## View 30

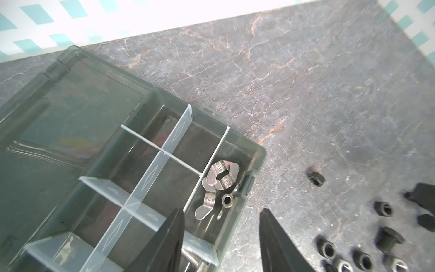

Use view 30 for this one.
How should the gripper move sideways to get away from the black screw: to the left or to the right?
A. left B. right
A.
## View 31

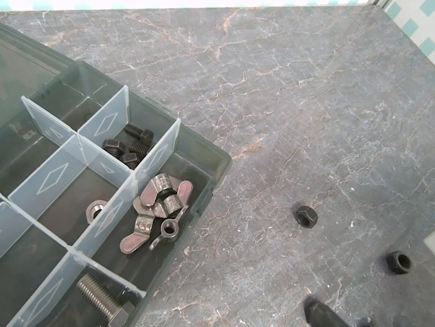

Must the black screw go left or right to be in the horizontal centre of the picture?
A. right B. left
A.
